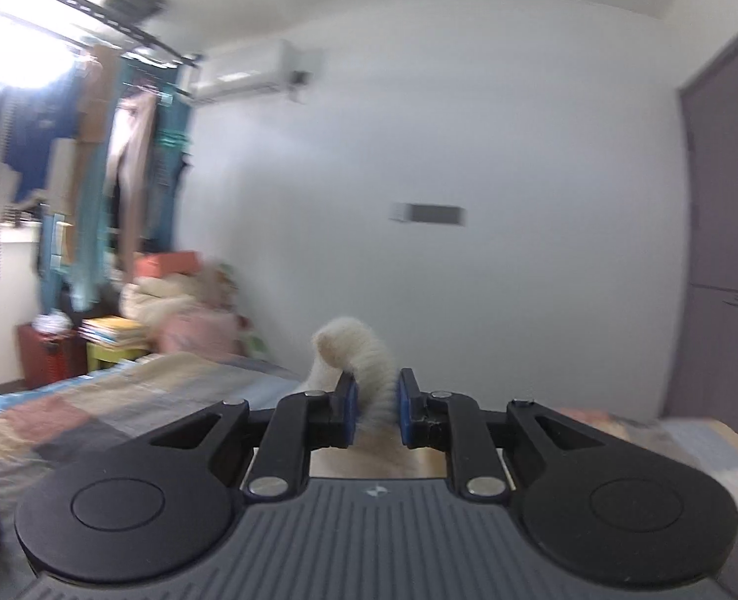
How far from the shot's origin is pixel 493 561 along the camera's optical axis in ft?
0.141

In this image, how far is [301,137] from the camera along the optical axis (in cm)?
176.5

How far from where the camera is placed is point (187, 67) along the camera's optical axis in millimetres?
1667

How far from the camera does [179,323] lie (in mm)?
1570

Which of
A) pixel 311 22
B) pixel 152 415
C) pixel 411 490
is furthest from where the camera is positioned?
pixel 311 22

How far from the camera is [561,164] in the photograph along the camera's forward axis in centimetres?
144.8

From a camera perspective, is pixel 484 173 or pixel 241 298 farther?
pixel 241 298

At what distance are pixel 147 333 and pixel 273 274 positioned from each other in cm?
71.0

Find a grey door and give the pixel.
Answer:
[729, 228]

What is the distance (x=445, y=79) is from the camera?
5.037 feet

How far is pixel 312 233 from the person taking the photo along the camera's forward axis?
5.904ft

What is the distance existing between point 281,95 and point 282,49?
0.272 meters

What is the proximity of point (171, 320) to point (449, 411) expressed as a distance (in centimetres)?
175.3

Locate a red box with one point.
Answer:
[44,356]

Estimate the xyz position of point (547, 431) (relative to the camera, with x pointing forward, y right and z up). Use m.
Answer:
(0.087, 0.047, -0.035)

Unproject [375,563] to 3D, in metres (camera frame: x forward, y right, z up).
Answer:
(0.045, 0.001, -0.038)

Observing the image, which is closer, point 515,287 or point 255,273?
point 515,287

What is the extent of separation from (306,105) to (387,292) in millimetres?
1052

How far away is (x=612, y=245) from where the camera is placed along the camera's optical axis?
142.5 centimetres
